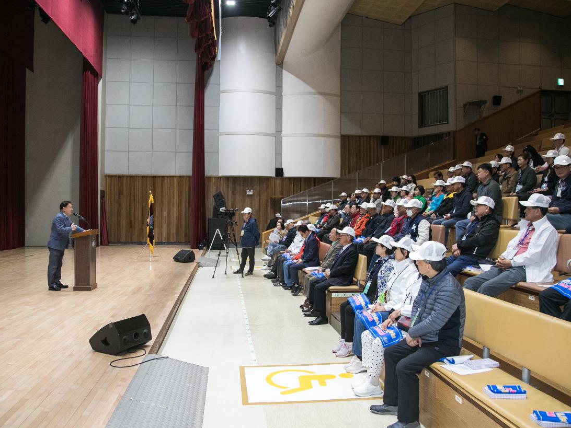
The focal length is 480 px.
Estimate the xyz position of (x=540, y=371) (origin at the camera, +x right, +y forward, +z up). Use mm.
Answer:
(1550, 2912, -958)

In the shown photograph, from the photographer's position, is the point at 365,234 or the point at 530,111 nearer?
the point at 365,234

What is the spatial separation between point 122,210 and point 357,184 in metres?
8.27

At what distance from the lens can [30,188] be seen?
15.6m

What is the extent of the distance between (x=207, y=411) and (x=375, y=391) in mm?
1371

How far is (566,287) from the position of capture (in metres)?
3.59

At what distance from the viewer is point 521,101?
52.2 feet

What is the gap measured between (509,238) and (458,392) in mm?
3034

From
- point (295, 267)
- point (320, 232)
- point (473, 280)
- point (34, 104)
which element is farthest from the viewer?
point (34, 104)

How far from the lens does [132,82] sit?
16.8 metres

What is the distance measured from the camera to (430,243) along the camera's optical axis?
352 cm

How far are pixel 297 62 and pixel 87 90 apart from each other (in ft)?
22.7

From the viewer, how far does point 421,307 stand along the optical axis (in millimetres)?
3592

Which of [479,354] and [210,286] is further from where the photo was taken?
[210,286]

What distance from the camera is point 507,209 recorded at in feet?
22.8

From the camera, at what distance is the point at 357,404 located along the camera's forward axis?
3.80 m

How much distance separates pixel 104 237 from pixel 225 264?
18.6 ft

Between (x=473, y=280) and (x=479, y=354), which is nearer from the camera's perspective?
(x=479, y=354)

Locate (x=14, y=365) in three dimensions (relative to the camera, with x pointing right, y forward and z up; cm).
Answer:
(-232, 413, -129)

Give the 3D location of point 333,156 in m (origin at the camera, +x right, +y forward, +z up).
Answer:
(1.70, 17.10, 2.05)

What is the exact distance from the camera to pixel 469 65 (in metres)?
16.0

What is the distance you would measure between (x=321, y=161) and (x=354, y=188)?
10.4 ft

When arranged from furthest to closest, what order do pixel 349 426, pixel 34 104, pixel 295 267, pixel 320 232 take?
pixel 34 104, pixel 320 232, pixel 295 267, pixel 349 426
